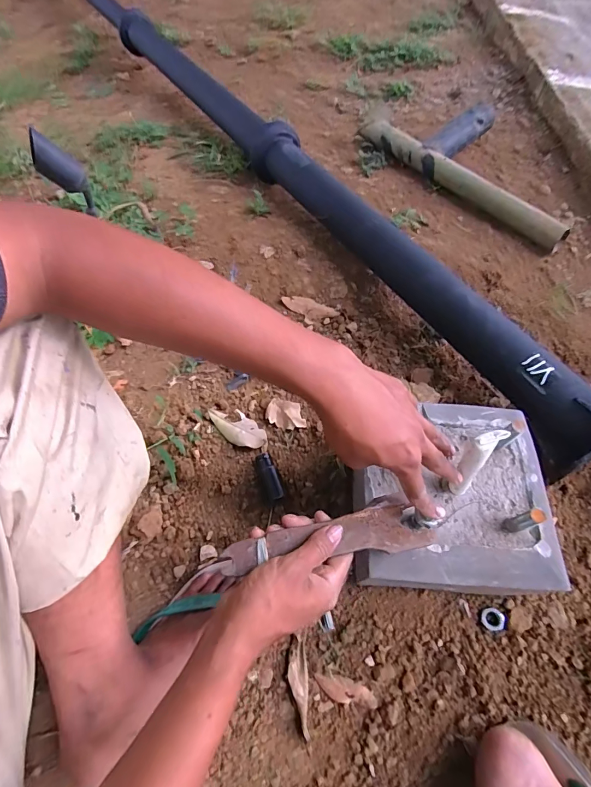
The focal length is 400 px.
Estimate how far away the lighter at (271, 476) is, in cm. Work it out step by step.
Edges: (259, 454), (278, 501)
Actual size across the line of sight ≈ 7.6 cm
Apparent size = √((278 - 259)² + (501 - 454)²) = 51 px
Depth = focal length × actual size / apparent size = 400 × 7.6 / 51 = 59.6 cm
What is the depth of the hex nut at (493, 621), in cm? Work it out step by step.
Edges: (479, 619), (507, 619)
Actual size across the line of sight ≈ 3.3 cm
Apparent size = 507 - 479 = 28 px
Depth = focal length × actual size / apparent size = 400 × 3.3 / 28 = 47.1 cm
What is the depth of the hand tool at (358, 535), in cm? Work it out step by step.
Edges: (218, 561), (431, 528)
Actual size across the line of sight ≈ 20.8 cm
Apparent size = √((431 - 218)² + (561 - 528)²) = 216 px
Depth = focal length × actual size / apparent size = 400 × 20.8 / 216 = 38.5 cm
